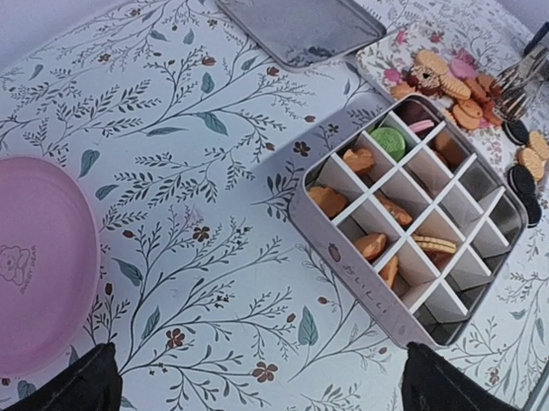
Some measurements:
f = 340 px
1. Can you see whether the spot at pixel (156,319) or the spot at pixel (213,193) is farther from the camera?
the spot at pixel (213,193)
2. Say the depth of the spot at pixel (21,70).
32 centimetres
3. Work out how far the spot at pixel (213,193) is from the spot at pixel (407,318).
19 centimetres
